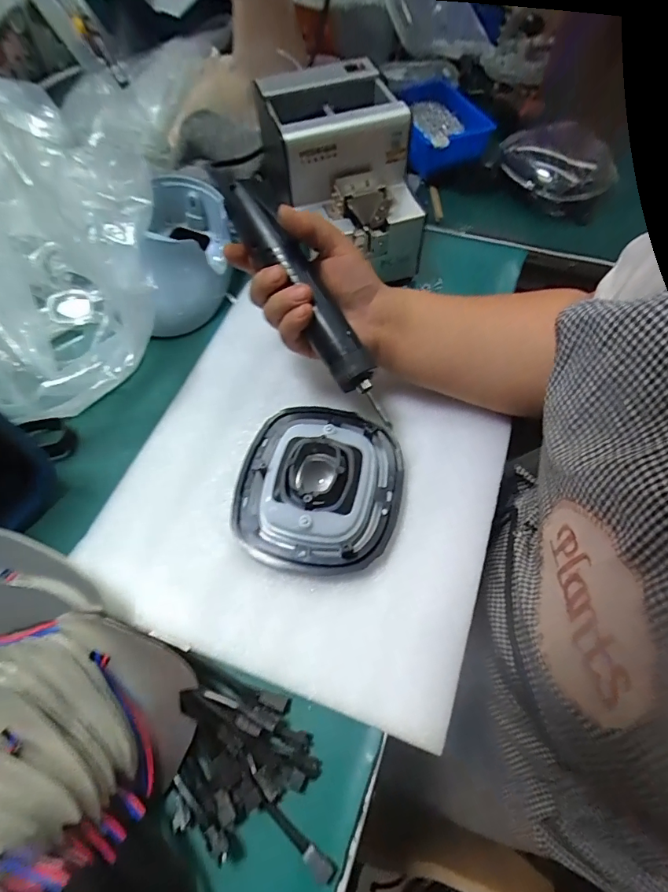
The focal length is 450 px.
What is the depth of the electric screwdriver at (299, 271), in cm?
35.0
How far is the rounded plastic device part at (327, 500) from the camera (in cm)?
36.0
